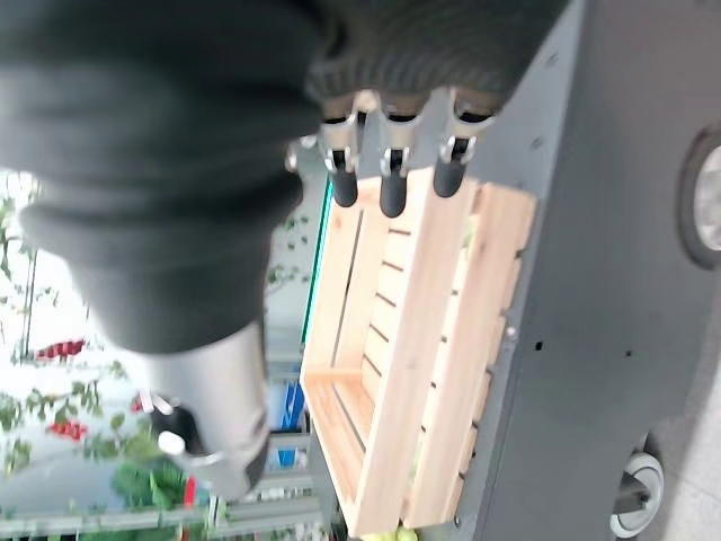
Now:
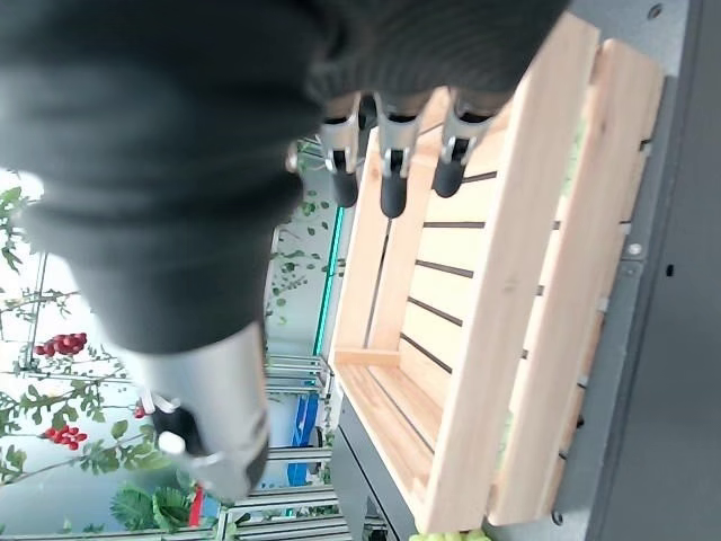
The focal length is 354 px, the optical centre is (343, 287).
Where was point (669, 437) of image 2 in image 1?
[540, 466]
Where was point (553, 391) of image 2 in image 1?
[451, 432]
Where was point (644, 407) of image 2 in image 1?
[518, 445]
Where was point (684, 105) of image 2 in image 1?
[551, 225]
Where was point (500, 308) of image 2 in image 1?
[405, 380]
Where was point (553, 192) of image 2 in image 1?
[442, 297]
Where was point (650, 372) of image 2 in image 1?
[522, 420]
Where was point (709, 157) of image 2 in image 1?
[573, 261]
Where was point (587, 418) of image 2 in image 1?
[478, 451]
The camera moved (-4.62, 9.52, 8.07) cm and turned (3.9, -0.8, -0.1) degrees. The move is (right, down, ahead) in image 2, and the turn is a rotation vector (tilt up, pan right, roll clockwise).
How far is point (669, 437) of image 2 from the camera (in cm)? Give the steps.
Match in image 1: (540, 466)
Lens distortion: small
Without the rotation = (540, 466) rotated by (-3.9, 0.8, 0.1) degrees = (554, 499)
Parallax in x = 554 - 669 = -115 px
Pixels from centre = 554 - 343 = 211 px
Depth = (focal length × move right - pixels from centre × move ahead) / parallax = (354 × (-4.62) - 211 × 8.07) / (-115) = (-1635.48 - 1702.77) / (-115) = -3338.25 / (-115) = 29.0 cm
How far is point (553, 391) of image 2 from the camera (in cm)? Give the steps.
Match in image 1: (451, 432)
Lens distortion: small
Without the rotation = (451, 432) rotated by (-3.9, 0.8, 0.1) degrees = (460, 462)
Parallax in x = 460 - 553 = -93 px
Pixels from centre = 460 - 343 = 117 px
Depth = (focal length × move right - pixels from centre × move ahead) / parallax = (354 × (-4.62) - 117 × 8.07) / (-93) = (-1635.48 - 944.19) / (-93) = -2579.67 / (-93) = 27.7 cm
